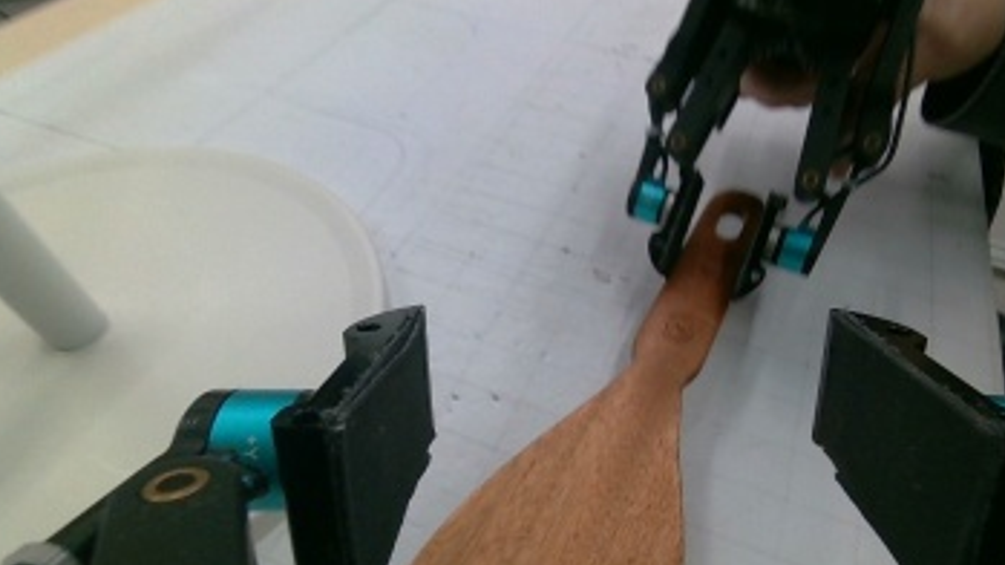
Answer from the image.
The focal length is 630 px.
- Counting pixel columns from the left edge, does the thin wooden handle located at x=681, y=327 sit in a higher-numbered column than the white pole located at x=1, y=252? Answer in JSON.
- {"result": "yes"}
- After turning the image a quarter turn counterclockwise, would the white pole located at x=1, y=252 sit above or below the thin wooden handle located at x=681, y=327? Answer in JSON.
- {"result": "below"}
